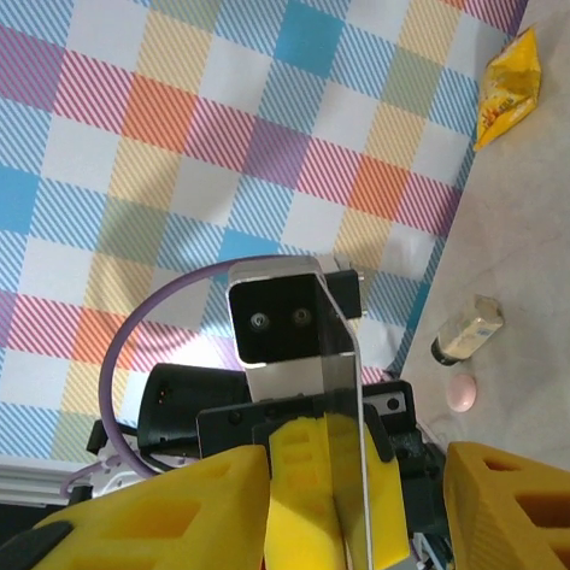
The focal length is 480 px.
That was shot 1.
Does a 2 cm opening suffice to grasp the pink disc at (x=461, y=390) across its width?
Nope

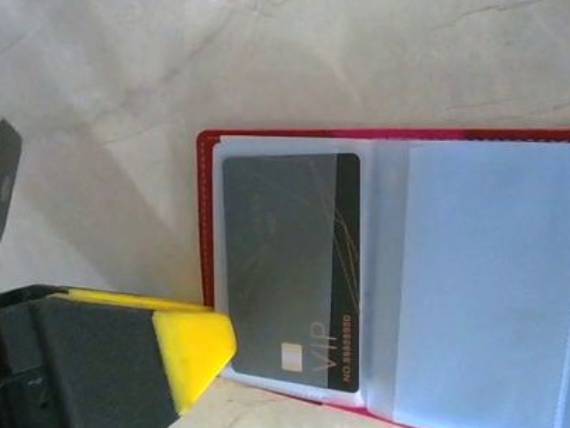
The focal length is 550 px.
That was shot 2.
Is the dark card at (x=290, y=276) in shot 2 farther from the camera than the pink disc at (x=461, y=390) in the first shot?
Nope

